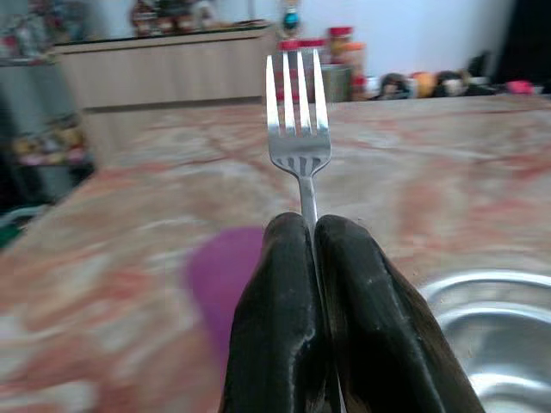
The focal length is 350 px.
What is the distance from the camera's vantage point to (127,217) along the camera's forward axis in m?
0.410

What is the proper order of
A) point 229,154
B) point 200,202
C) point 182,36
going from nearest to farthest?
1. point 200,202
2. point 229,154
3. point 182,36

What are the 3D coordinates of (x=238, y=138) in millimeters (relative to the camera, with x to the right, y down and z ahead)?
(-72, -121, 656)

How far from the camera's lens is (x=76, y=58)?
0.904 meters

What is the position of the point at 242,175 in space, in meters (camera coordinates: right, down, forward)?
(-0.048, -0.039, 0.494)

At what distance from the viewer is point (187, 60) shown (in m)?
0.896

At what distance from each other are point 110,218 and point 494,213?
43.1cm

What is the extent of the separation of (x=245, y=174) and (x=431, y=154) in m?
0.281

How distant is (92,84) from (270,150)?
0.982 m

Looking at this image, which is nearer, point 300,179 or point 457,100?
point 300,179

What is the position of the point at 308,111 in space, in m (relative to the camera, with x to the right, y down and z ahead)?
(0.013, -0.038, 0.145)

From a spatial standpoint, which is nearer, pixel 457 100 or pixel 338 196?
pixel 338 196

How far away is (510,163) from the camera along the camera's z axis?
19.03 inches

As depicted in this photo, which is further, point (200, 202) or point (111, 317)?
point (200, 202)

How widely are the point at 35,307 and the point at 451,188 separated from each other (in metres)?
0.449

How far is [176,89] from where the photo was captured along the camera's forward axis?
931mm

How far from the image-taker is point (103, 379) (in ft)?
0.744

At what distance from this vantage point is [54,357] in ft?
0.801

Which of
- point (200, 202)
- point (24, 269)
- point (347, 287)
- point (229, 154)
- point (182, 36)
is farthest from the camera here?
point (182, 36)

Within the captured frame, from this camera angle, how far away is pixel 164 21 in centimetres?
104.6

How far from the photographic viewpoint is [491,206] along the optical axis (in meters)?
0.382

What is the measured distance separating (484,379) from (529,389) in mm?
22

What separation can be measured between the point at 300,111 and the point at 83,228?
344 mm
